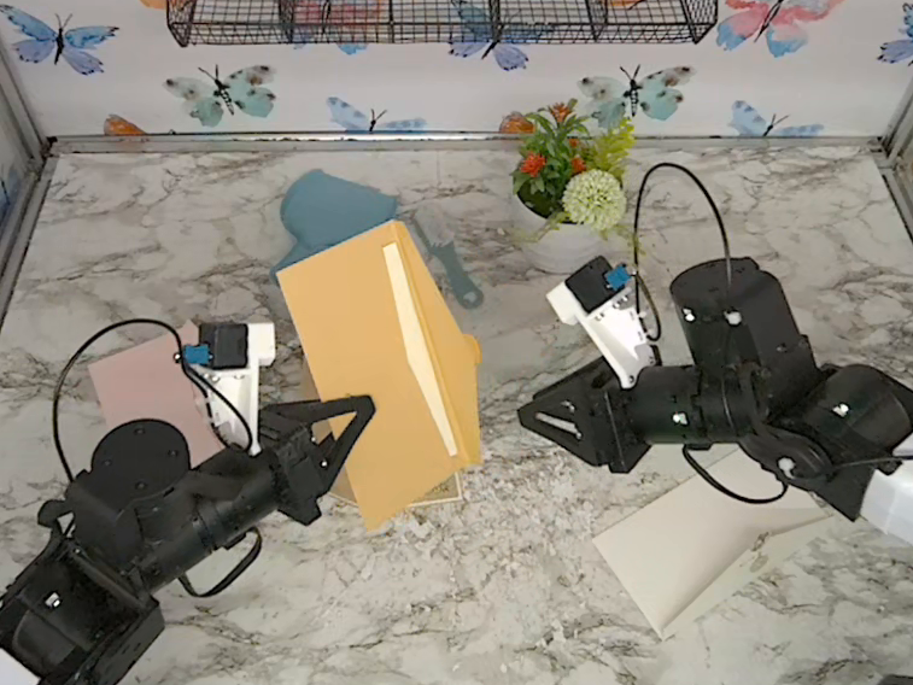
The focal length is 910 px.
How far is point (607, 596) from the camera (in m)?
0.862
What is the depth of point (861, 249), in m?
1.137
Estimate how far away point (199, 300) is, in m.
1.075
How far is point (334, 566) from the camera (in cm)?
88.0
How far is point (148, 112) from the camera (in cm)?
125.3
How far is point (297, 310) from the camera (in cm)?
66.6
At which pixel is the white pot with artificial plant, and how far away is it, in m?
(569, 200), 0.966 m
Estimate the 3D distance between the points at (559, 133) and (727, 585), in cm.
48.7
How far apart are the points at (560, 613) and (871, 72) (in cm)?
79.4
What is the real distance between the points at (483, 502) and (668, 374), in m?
0.343
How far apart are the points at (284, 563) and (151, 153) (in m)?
0.612
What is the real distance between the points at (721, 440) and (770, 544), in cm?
28.4
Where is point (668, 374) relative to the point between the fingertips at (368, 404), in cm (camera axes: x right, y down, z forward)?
21.9, -3.2, -5.4
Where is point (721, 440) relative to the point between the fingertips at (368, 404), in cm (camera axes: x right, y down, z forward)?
24.9, 1.0, -7.7
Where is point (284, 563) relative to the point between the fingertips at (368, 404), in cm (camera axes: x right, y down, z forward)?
-9.2, 18.7, 17.4
